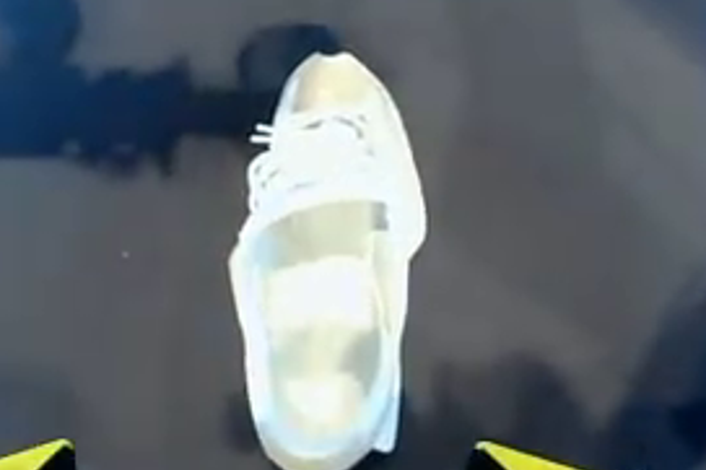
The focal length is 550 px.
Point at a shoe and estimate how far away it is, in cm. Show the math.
Position in the image: (320, 281)
Opposite edges: (232, 253), (409, 278)
Size in pixels = √((409 - 232)² + (278 - 253)²) = 179 px
Physical size ≈ 10.1 cm
Depth = focal length · physical size / size in pixels = 550 · 10.1 / 179 = 31.0 cm
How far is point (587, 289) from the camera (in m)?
0.36
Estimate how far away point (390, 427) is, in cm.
33.0
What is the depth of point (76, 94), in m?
0.48
